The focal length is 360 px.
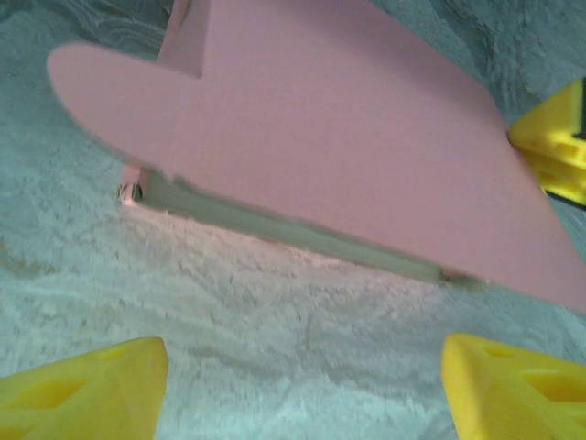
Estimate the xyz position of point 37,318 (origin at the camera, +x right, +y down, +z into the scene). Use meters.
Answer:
(-0.090, 0.034, 0.123)

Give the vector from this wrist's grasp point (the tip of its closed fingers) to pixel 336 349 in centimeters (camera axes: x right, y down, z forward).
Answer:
(1.9, 3.1, 9.2)

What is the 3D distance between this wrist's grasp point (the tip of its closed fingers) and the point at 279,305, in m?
0.079

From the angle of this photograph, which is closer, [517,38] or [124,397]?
[124,397]

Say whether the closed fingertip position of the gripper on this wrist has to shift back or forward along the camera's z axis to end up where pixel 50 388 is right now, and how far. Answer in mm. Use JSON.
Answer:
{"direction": "back", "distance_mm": 22}

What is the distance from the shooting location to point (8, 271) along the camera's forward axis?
120 mm

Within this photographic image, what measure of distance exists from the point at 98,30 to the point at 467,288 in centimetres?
25.6

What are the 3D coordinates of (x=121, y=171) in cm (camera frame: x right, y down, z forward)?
(-7.0, -1.9, 14.2)

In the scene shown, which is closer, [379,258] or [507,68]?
[379,258]

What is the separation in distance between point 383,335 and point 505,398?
5.56 inches

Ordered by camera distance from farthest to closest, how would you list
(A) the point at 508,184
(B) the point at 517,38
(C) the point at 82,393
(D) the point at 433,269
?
(B) the point at 517,38
(D) the point at 433,269
(A) the point at 508,184
(C) the point at 82,393

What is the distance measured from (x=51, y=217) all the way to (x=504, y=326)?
28.8 cm

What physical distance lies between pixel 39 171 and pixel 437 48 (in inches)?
10.38

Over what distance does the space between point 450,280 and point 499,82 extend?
0.188m

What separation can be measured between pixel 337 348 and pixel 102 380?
5.35 inches

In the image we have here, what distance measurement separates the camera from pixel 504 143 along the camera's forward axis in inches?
7.84

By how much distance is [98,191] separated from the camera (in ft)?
0.451

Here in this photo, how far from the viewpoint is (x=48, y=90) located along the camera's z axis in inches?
5.23

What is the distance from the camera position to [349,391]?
0.186 meters

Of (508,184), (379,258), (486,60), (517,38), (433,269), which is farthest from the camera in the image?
(517,38)

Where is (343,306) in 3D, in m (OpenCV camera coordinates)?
(0.025, 0.046, 0.191)

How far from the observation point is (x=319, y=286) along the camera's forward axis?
184mm

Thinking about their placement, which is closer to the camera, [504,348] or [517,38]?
[504,348]

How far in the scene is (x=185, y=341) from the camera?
0.147 metres

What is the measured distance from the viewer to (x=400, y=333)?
20.9 cm

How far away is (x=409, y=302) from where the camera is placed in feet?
0.710

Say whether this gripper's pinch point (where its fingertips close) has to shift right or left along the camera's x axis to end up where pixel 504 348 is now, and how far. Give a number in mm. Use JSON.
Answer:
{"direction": "right", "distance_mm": 45}
